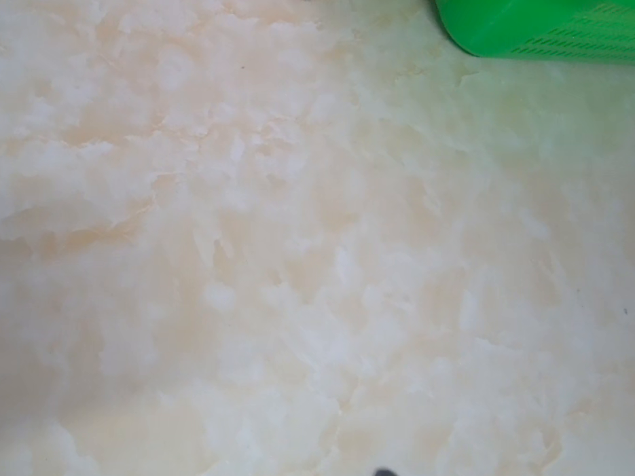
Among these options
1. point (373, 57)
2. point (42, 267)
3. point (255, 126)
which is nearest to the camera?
point (42, 267)

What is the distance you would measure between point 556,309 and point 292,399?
0.19 metres

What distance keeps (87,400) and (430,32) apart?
32.7cm

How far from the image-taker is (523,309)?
0.33 metres

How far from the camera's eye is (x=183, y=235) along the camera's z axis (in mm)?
224

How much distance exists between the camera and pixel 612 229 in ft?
1.30

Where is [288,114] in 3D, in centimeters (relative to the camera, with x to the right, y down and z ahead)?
(-2.0, -6.9, 28.0)

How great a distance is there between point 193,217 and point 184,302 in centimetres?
4.2

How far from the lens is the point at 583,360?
342 millimetres

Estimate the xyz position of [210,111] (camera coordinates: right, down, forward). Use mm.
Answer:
(-61, -67, 253)

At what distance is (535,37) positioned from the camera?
0.35 m

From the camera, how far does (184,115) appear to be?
0.796ft

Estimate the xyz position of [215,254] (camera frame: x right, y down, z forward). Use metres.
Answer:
(-0.053, 0.008, 0.230)

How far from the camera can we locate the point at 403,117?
0.33m

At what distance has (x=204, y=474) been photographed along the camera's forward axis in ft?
0.65

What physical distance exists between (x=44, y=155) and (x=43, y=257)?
4.9 cm

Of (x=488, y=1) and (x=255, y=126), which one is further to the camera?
(x=488, y=1)

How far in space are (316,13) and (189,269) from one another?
19.2 centimetres

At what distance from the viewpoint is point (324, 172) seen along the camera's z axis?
0.28m

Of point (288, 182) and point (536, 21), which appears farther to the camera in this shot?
point (536, 21)

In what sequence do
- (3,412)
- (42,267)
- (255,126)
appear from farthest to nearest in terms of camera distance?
(255,126), (42,267), (3,412)

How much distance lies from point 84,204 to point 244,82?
0.396 feet
